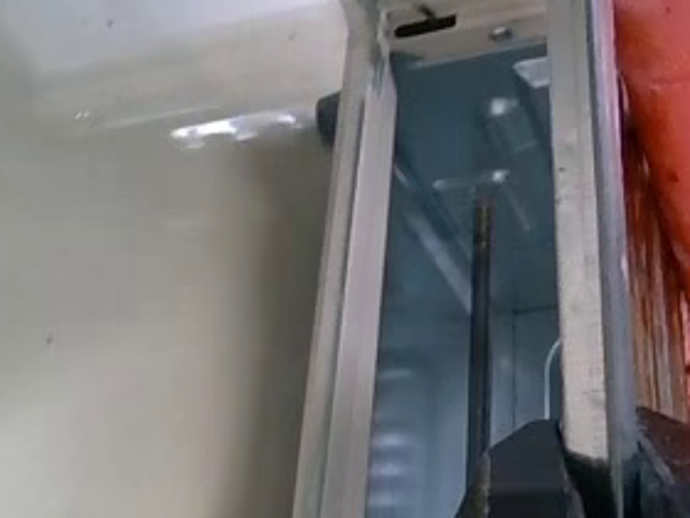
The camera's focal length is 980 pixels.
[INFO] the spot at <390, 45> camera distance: 268 millimeters
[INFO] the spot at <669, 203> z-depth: 125 millimeters
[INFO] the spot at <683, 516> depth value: 65 millimeters
